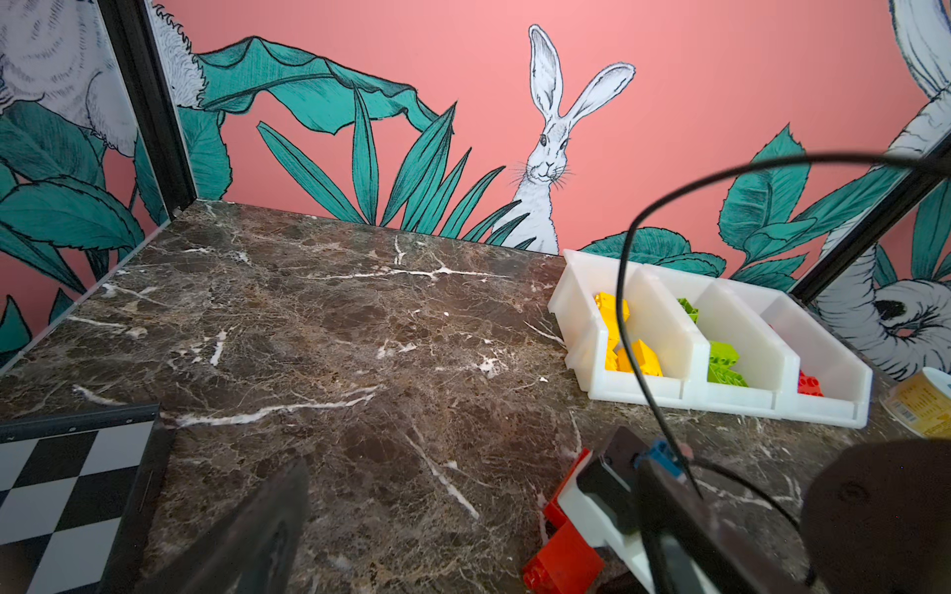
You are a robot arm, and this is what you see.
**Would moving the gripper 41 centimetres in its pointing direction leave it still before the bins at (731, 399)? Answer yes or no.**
no

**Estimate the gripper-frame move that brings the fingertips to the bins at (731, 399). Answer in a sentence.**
In the end effector's frame, the offset from the fingertips to the bins at (731, 399) is 0.292 metres to the right, 0.181 metres down and 0.213 metres forward.

